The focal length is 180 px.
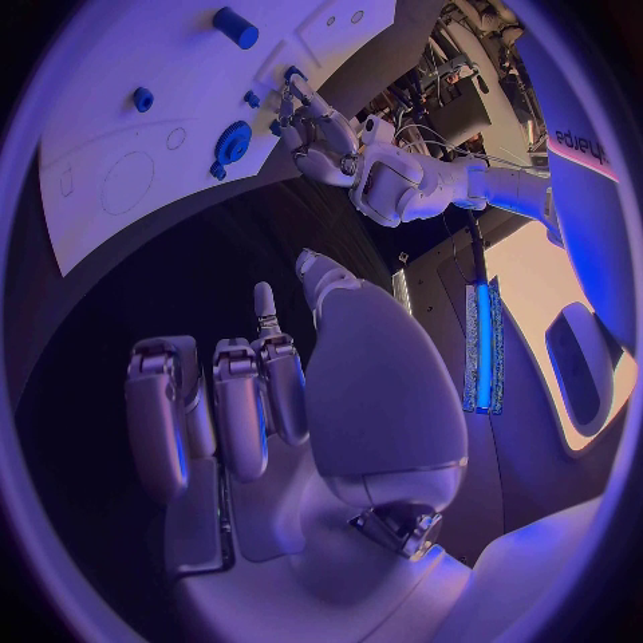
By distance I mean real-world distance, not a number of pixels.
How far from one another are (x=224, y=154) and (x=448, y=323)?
80.82 inches

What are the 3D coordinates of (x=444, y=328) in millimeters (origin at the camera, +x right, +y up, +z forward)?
(1314, -63, 1594)

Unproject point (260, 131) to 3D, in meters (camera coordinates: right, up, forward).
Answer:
(-0.099, 0.266, 0.241)

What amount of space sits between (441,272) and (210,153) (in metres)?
2.45

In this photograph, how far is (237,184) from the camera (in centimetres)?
35.9

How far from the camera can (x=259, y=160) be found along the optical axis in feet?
1.05

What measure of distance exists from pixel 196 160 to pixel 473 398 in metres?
0.79

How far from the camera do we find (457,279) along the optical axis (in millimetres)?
1703

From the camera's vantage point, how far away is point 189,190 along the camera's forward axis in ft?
0.69

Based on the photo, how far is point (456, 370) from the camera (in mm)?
1314

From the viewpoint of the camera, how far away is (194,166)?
183 millimetres

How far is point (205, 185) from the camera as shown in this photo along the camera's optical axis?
0.780ft

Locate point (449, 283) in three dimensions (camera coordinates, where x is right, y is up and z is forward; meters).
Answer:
(1.561, 0.358, 1.773)

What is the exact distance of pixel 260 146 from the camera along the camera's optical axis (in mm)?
281

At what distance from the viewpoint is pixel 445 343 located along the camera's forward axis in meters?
1.51

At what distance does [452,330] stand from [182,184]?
2058mm
